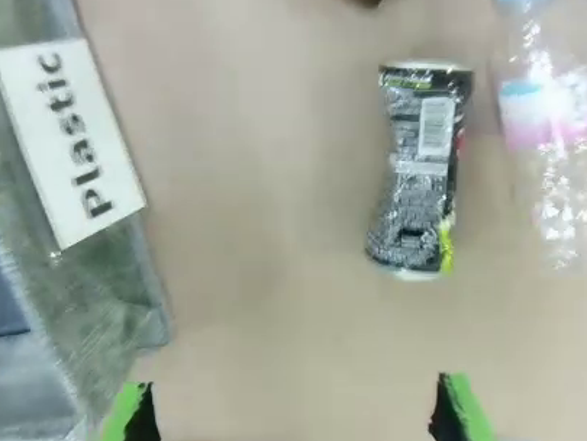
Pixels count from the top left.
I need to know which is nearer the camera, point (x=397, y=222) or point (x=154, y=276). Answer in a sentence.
Pretty sure it's point (x=397, y=222).
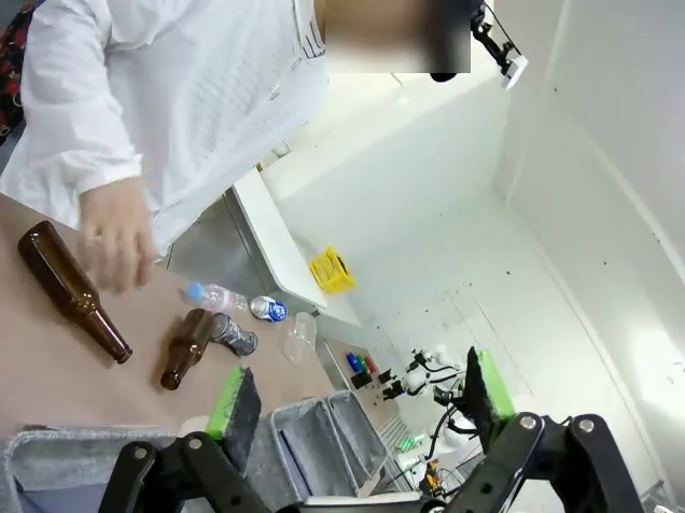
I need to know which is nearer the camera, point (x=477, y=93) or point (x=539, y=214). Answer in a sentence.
Pretty sure it's point (x=477, y=93).
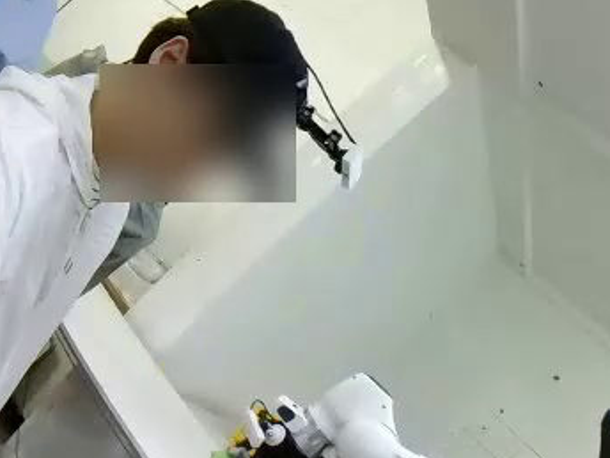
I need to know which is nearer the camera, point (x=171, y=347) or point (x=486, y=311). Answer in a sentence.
Pretty sure it's point (x=171, y=347).
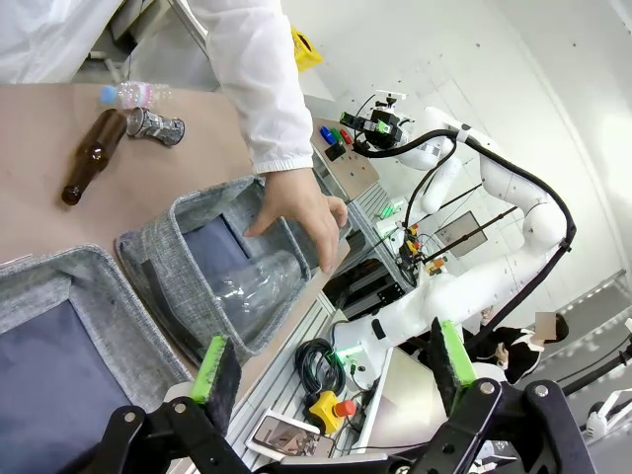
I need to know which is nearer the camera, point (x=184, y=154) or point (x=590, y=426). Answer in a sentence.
Pretty sure it's point (x=184, y=154).
